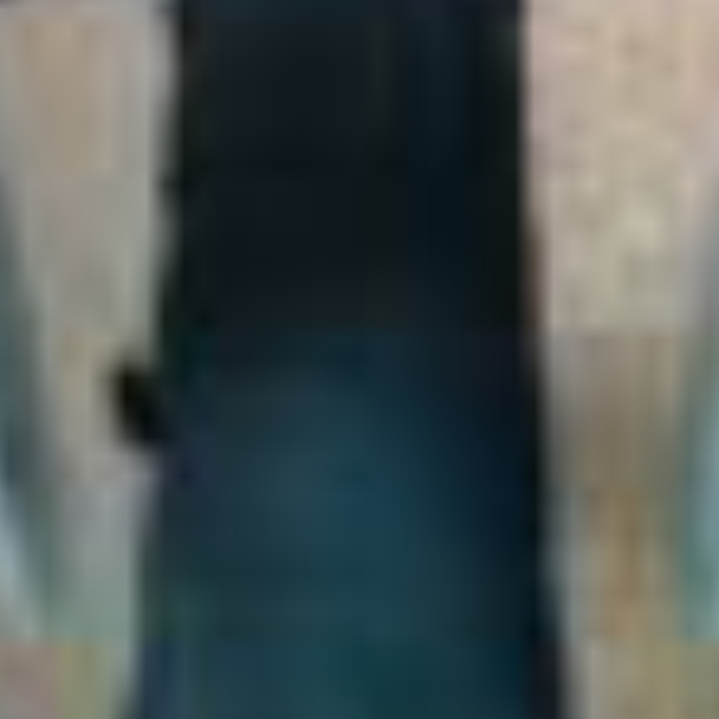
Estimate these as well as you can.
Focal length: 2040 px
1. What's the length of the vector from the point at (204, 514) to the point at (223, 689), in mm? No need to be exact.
Around 14 millimeters.
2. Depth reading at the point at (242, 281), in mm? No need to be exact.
Around 142 millimeters.
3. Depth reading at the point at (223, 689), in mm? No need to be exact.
Around 123 millimeters.
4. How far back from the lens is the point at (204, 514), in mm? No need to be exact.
Around 132 millimeters.
